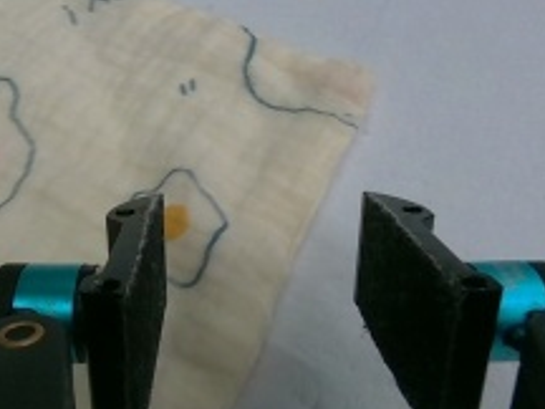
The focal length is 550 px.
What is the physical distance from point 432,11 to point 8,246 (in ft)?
0.471

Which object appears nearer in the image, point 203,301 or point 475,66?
point 203,301

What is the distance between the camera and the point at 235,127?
5.88 inches

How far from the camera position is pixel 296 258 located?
0.131 metres

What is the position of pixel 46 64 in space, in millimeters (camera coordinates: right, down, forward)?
(-67, -41, 156)

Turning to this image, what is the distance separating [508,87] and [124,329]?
13.7cm

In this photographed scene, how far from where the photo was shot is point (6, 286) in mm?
75

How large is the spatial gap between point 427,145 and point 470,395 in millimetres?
88

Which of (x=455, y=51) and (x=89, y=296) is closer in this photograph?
(x=89, y=296)

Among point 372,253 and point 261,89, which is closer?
point 372,253

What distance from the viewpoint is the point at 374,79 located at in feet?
0.533

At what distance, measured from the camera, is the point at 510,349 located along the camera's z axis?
0.077 metres

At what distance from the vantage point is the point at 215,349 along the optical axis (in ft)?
0.385

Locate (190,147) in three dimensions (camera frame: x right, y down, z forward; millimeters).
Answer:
(-22, -15, 145)

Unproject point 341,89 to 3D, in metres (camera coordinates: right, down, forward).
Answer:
(0.019, -0.032, 0.160)

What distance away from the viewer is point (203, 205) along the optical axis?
0.445 ft

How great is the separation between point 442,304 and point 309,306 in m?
0.054

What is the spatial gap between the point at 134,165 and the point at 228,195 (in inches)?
1.02

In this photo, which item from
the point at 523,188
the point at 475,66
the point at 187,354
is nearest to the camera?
the point at 187,354

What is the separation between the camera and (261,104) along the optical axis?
0.506 feet

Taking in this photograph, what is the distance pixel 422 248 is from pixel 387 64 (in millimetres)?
99

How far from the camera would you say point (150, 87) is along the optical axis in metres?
0.155

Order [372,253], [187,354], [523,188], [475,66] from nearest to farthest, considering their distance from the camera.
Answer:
1. [372,253]
2. [187,354]
3. [523,188]
4. [475,66]
